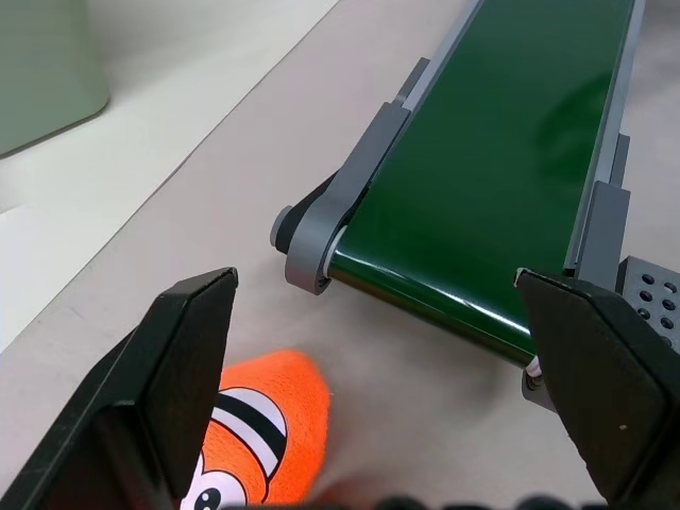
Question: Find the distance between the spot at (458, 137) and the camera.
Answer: 7.5 inches

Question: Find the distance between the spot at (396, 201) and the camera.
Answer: 6.7 inches

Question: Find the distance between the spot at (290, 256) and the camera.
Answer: 6.2 inches

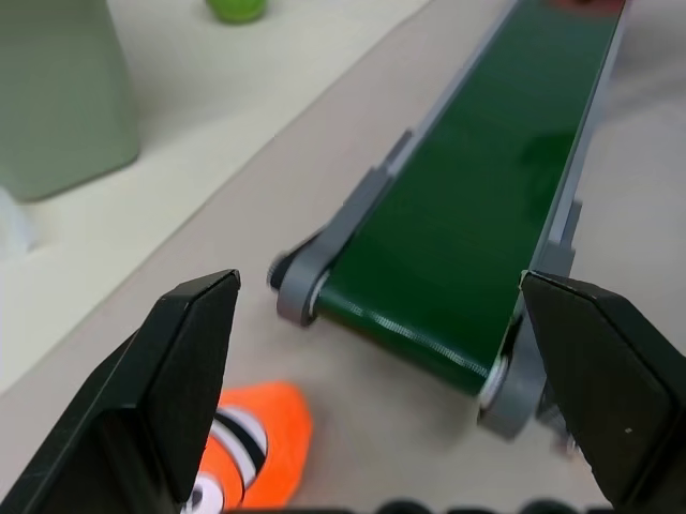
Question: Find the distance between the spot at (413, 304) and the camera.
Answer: 7.3 inches

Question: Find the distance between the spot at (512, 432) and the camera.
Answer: 6.3 inches

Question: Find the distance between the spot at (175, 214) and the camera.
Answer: 12.1 inches

